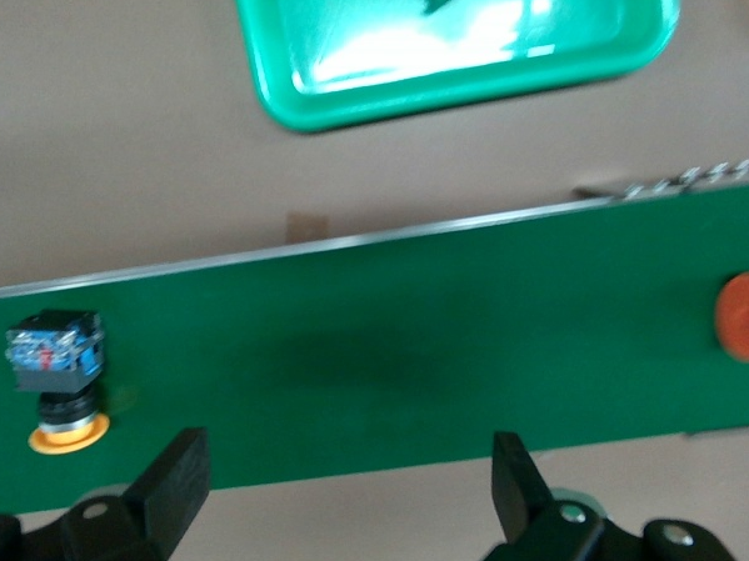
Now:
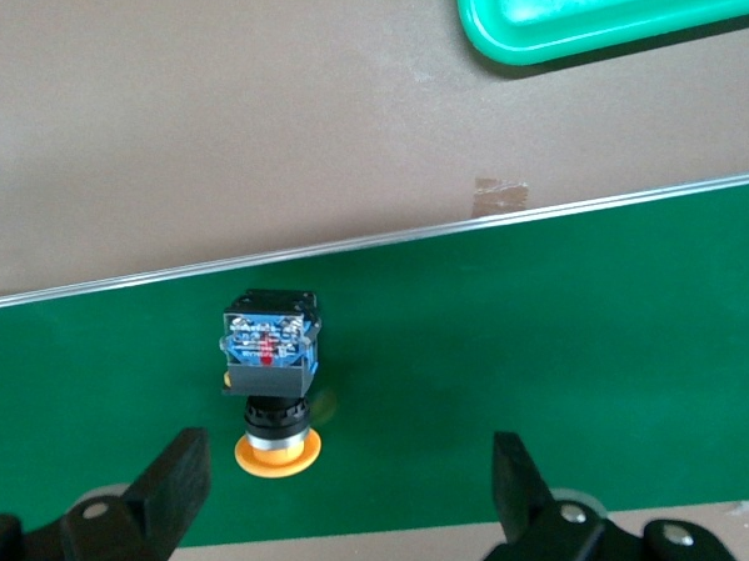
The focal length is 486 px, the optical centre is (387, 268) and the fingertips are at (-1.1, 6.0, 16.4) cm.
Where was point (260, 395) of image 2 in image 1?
[46, 391]
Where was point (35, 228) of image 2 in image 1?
out of view
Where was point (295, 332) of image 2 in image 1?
[67, 344]
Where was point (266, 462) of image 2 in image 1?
[54, 442]
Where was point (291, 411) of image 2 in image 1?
[74, 403]
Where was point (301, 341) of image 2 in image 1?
[72, 350]
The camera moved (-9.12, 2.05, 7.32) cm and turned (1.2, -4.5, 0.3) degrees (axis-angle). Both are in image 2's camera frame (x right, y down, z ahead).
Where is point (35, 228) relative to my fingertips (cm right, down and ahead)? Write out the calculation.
Same point in image 1: out of view, so can't triangulate
Estimated depth ≈ 30.5 cm
Right of the camera ≈ -22.4 cm
Down from the camera ≈ -2.6 cm
Offset = (right, down, depth) - fingertips = (-22.4, -2.6, 30.5) - (-1.1, 6.0, 16.4) = (-21.3, -8.6, 14.1) cm
Would closing now pinch that exact spot? no
